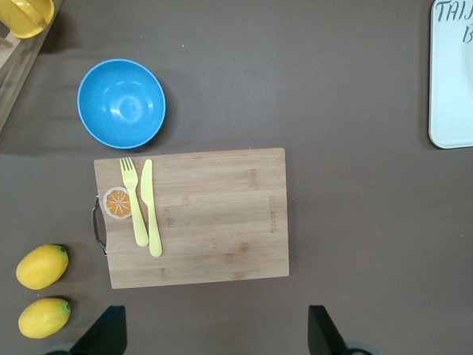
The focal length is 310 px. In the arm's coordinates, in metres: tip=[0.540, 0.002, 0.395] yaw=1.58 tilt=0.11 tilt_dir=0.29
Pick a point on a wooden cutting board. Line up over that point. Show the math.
Wooden cutting board: pixel (221, 200)
Where the gripper would land: (224, 187)
Gap right in the picture ~ -0.005 m
Gap up in the picture ~ -0.022 m
Picture right, in the arm's axes = (cos(yaw), sin(yaw)) = (cos(1.58), sin(1.58)) = (-0.009, 1.000)
Picture up, in the arm's axes = (-sin(yaw), cos(yaw)) = (-1.000, -0.009)
Move = gap right * picture right + gap up * picture up = -0.005 * (-0.009, 1.000) + (-0.022) * (-1.000, -0.009) = (0.022, -0.005) m
Goal = tip + move = (0.540, 0.002) + (0.022, -0.005) = (0.562, -0.003) m
Distance to move = sqrt(0.022**2 + (-0.005)**2) = 0.023 m
Already lined up (within 0.02 m)? 0.023 >= 0.02, so no
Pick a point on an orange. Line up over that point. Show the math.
Orange: pixel (117, 203)
Where the gripper would land: (224, 187)
Gap right in the picture ~ -0.187 m
Gap up in the picture ~ -0.022 m
Picture right, in the arm's axes = (cos(yaw), sin(yaw)) = (cos(1.58), sin(1.58)) = (-0.009, 1.000)
Picture up, in the arm's axes = (-sin(yaw), cos(yaw)) = (-1.000, -0.009)
Move = gap right * picture right + gap up * picture up = -0.187 * (-0.009, 1.000) + (-0.022) * (-1.000, -0.009) = (0.024, -0.187) m
Goal = tip + move = (0.540, 0.002) + (0.024, -0.187) = (0.564, -0.185) m
Distance to move = sqrt(0.024**2 + (-0.187)**2) = 0.189 m
Already lined up (within 0.02 m)? 0.189 >= 0.02, so no
